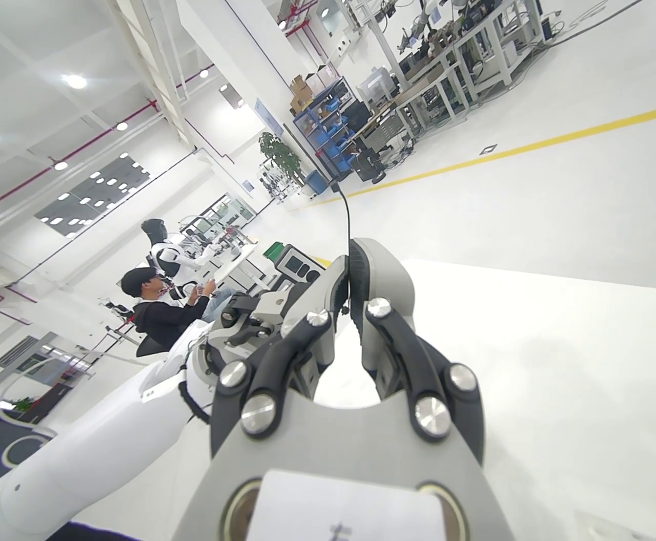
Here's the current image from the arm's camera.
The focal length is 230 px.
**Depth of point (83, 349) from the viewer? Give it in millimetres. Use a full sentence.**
The range from the camera to point (83, 349) is 4623 mm.

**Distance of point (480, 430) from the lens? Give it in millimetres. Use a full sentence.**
Measured from the camera, point (480, 430) is 58 mm away.

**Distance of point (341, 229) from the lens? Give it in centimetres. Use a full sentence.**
Along the camera's viewing axis, point (341, 229) is 294.2 cm out.

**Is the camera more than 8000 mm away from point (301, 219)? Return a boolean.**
false

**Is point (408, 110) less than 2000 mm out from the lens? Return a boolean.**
false

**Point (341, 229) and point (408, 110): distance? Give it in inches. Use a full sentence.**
Point (408, 110) lies at a distance from point (341, 229) of about 98.9 in.

